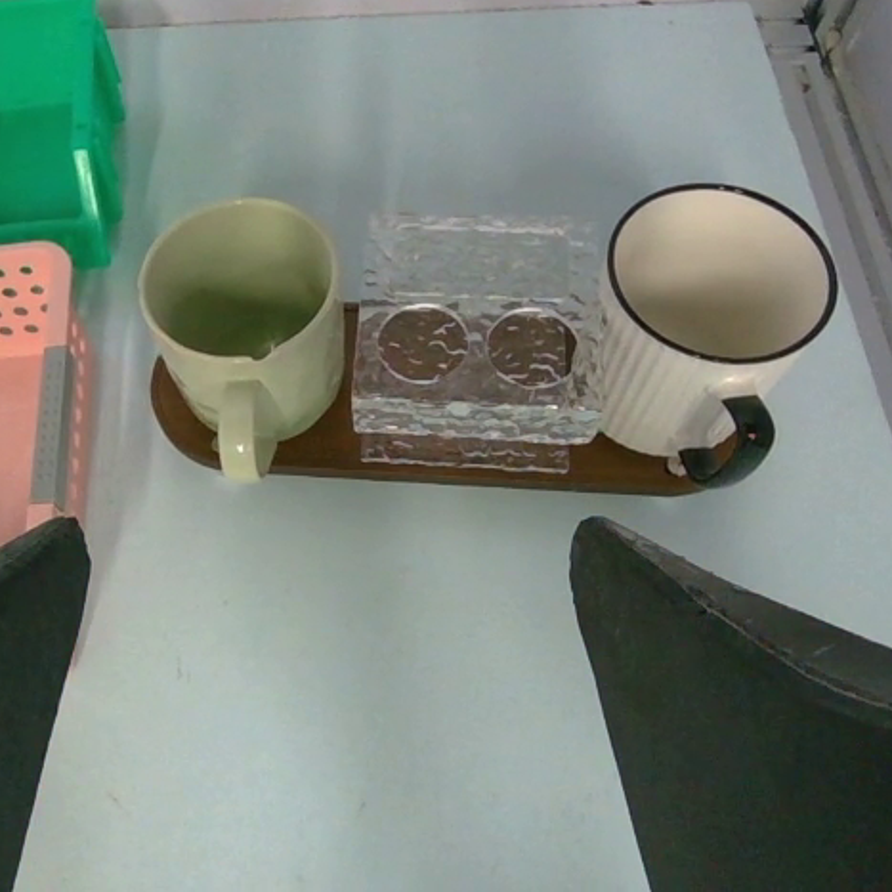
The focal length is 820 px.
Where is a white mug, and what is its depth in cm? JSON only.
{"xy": [717, 276], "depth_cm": 36.2}
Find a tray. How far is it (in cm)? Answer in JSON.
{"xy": [610, 470], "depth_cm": 39.2}
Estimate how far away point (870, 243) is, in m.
0.50
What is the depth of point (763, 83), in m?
0.54
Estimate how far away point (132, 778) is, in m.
0.37
